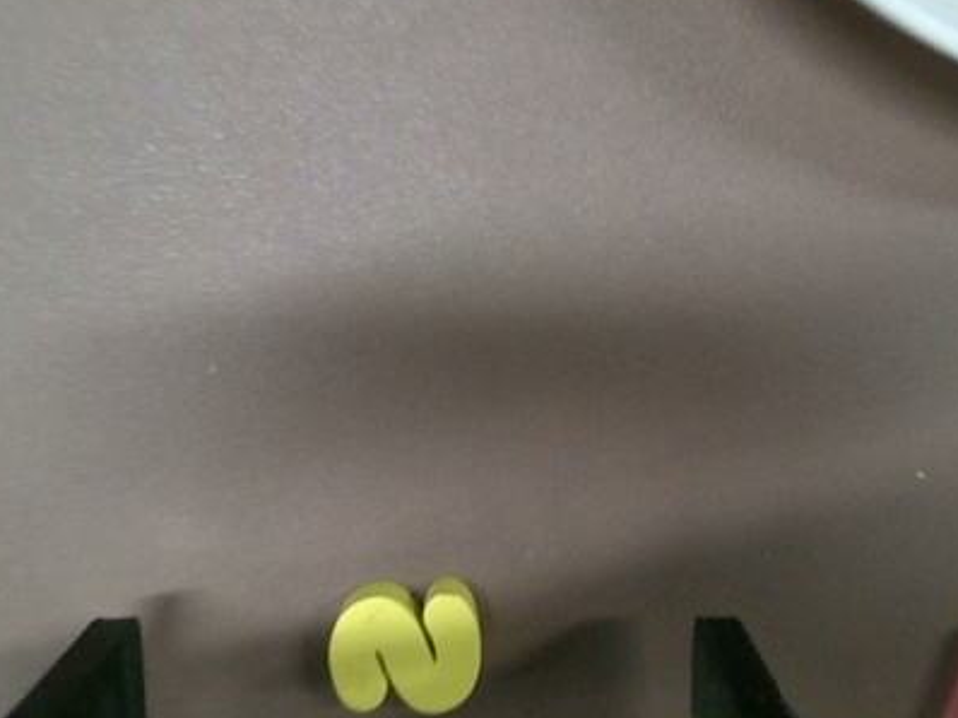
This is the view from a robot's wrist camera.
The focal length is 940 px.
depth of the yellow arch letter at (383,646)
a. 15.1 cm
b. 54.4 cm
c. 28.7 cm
a
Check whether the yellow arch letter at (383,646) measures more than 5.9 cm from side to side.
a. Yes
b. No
b
